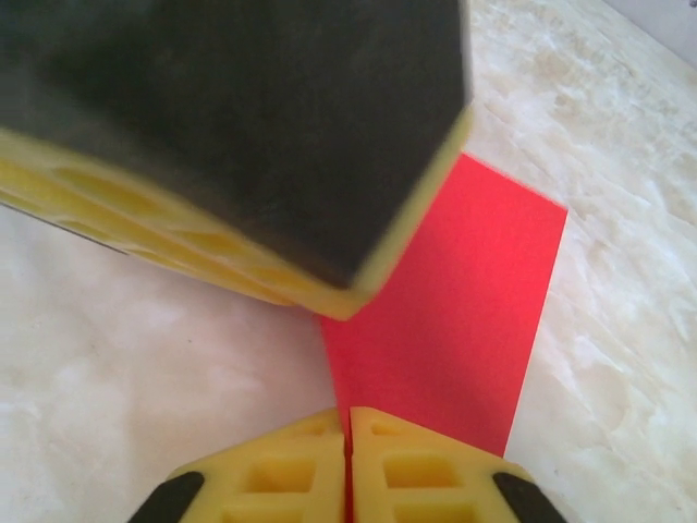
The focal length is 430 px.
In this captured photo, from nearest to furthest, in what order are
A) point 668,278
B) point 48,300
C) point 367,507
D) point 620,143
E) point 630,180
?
point 367,507 → point 48,300 → point 668,278 → point 630,180 → point 620,143

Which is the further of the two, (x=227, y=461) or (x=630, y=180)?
(x=630, y=180)

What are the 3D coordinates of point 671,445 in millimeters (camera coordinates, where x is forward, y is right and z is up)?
(159, 121, -67)

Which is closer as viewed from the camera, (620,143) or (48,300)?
(48,300)

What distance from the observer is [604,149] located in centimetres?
26.4

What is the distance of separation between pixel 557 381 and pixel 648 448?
4.0 centimetres

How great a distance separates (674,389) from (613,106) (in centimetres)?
21.5

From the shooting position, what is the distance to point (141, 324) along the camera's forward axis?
0.393 ft

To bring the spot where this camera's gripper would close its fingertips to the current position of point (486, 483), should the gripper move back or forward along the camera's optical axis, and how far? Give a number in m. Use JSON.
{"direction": "back", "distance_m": 0.033}

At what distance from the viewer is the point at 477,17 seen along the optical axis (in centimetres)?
30.7

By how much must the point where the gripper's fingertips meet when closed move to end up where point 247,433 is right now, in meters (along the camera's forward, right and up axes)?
(0.021, -0.028, -0.009)

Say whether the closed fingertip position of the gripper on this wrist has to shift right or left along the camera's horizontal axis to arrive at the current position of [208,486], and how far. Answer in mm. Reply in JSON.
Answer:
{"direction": "left", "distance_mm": 21}

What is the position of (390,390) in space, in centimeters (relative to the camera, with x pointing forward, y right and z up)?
(13.3, 1.3, -3.9)

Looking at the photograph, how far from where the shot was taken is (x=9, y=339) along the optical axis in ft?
0.352

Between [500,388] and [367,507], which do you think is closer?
[367,507]

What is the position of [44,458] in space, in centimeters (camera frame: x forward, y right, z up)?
(9.7, -7.0, -4.4)

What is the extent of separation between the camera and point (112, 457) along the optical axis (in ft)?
0.333

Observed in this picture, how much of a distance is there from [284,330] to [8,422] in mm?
71

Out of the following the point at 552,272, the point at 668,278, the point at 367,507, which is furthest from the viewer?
the point at 668,278

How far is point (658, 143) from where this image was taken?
11.54 inches

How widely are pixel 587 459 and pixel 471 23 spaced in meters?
0.282

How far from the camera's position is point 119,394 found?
0.357ft

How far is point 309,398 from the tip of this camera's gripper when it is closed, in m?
0.033

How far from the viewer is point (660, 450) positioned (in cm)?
15.5

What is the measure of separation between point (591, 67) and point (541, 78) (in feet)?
0.247

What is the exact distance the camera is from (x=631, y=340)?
0.595 ft

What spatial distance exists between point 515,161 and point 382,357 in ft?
0.470
